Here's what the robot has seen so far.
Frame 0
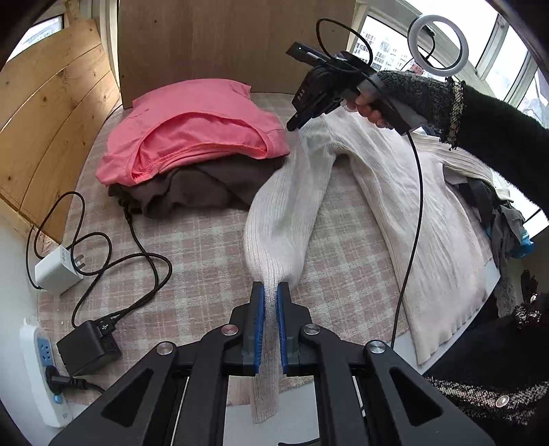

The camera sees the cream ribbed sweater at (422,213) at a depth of 276 millimeters.
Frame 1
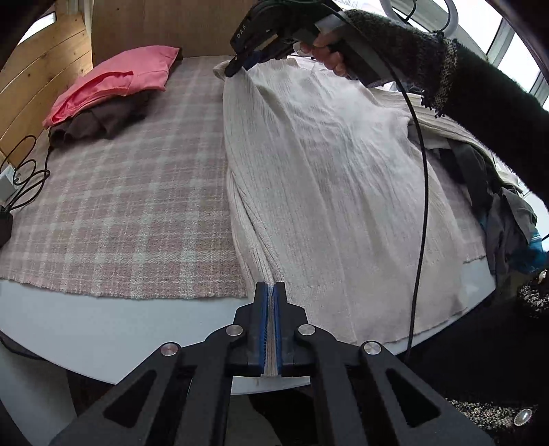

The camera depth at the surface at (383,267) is 157 millimeters.
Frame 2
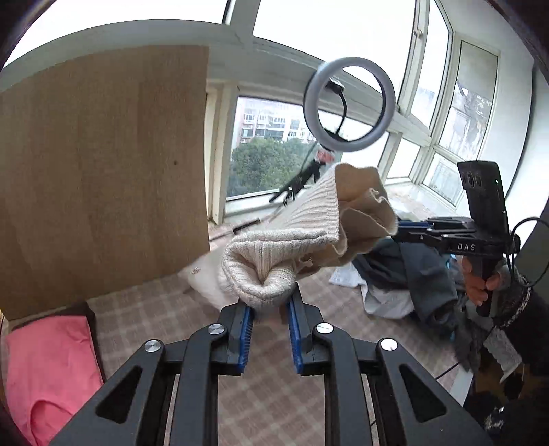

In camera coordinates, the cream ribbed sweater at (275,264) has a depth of 114 millimeters.
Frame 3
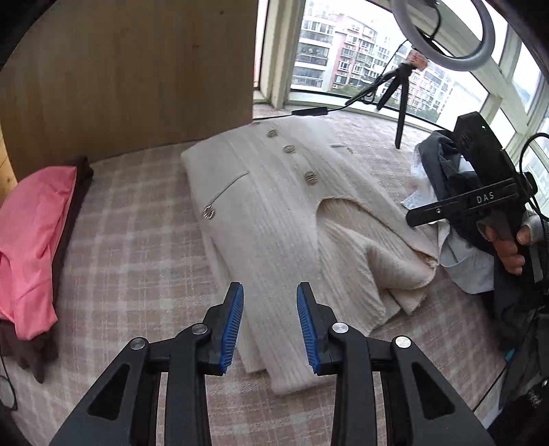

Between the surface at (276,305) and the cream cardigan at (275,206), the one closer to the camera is the surface at (276,305).
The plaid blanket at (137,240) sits 169 millimeters from the camera.
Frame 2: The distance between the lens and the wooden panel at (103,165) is 220 millimeters.
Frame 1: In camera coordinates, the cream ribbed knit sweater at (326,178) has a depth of 177 millimeters.
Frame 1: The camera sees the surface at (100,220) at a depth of 146 millimeters.
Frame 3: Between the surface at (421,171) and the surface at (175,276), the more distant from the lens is the surface at (421,171).
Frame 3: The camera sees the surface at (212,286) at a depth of 158 millimeters.
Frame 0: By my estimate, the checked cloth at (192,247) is 219 millimeters from the camera.
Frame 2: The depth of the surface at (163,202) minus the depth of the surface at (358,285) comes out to -111 millimeters.
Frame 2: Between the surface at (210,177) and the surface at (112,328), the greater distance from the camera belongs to the surface at (210,177).
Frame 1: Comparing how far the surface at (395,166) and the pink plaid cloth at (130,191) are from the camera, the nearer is the pink plaid cloth at (130,191).
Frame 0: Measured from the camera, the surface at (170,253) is 211 millimeters away.
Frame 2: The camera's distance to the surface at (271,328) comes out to 308 millimeters.
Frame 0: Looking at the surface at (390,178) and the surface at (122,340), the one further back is the surface at (390,178).
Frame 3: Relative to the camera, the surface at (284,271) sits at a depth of 143 millimeters.
